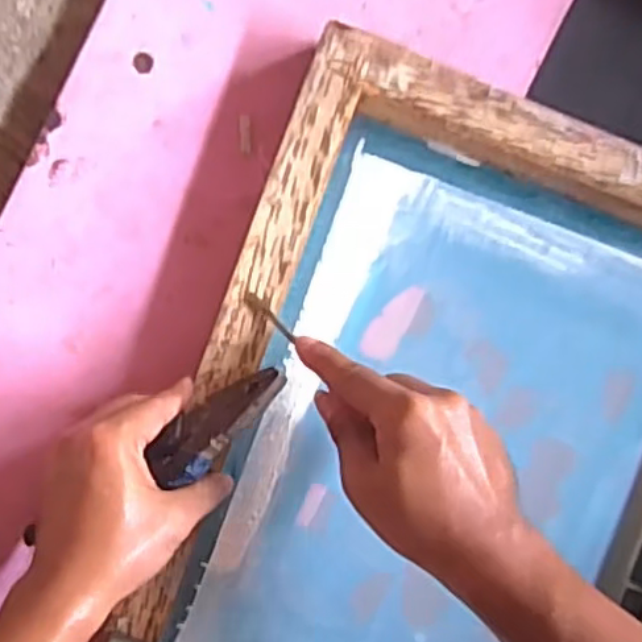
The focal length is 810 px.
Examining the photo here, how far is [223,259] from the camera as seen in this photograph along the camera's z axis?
54.5cm

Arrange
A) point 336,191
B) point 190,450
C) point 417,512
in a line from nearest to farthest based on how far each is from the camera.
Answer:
point 417,512, point 190,450, point 336,191

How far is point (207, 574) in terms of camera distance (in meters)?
0.520

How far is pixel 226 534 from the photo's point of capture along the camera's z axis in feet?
1.720

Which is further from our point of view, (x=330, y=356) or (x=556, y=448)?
(x=556, y=448)

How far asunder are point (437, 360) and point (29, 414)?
0.892 ft

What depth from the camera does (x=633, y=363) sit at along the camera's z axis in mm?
578

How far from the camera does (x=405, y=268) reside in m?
0.559

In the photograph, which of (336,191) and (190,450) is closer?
(190,450)

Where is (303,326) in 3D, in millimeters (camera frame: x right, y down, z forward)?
(-13, 6, 544)

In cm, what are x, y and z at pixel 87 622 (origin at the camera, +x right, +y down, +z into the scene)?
(-12.3, 16.0, 40.0)

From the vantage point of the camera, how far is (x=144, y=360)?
52.6 cm

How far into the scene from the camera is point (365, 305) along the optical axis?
55.3cm

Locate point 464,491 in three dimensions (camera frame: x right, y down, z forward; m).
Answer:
(0.072, 0.089, 0.421)

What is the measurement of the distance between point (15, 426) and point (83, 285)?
103 millimetres

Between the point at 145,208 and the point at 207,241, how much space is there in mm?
45

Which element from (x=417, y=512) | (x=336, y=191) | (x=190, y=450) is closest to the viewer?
(x=417, y=512)

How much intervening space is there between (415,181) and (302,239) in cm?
9.4

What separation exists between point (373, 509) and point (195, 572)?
15.6 cm

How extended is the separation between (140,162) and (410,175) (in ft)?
0.581

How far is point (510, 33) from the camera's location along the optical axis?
58.4 centimetres

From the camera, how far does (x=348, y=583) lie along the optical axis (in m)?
0.532
